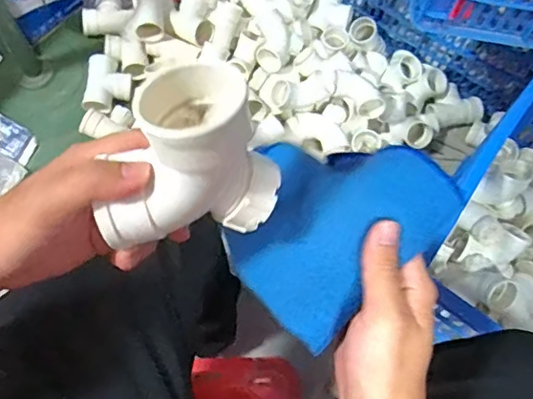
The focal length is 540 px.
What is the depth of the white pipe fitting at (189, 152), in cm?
28.7
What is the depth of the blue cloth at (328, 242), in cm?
36.1
